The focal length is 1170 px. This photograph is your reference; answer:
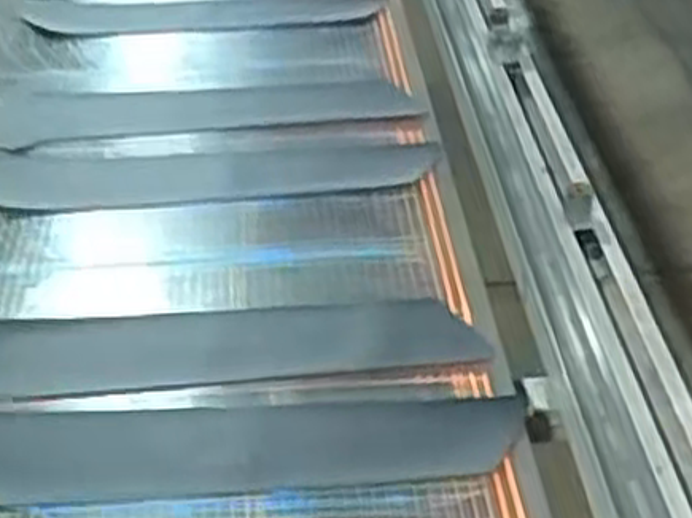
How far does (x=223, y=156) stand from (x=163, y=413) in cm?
43.2

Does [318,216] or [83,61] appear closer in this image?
[318,216]

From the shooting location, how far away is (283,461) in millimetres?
865

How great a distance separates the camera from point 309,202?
117.8cm

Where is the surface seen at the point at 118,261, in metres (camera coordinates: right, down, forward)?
(-0.215, 0.002, 1.101)

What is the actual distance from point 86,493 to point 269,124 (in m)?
0.567

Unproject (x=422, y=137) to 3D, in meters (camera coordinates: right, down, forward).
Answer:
(0.082, -0.130, 1.250)

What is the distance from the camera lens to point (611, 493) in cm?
82.4

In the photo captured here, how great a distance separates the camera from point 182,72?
1.515 meters

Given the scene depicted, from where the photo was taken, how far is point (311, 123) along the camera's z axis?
1.313 meters

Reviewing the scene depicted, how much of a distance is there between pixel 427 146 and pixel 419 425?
0.418m

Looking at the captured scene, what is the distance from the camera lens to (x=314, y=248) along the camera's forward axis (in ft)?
3.558

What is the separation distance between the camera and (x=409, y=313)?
981 millimetres

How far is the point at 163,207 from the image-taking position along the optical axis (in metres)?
1.202

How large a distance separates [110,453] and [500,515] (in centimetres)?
29.9

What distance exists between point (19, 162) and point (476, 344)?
61.1 centimetres

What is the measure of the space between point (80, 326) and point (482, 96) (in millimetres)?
495

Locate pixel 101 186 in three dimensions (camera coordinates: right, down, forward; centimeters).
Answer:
(-26.4, -7.8, 125.4)

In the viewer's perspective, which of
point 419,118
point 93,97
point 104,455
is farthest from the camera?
point 93,97

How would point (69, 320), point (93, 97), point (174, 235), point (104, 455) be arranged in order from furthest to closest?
1. point (93, 97)
2. point (174, 235)
3. point (69, 320)
4. point (104, 455)

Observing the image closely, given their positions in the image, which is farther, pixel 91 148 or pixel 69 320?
pixel 91 148

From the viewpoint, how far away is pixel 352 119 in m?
1.315

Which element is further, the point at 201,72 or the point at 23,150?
the point at 201,72
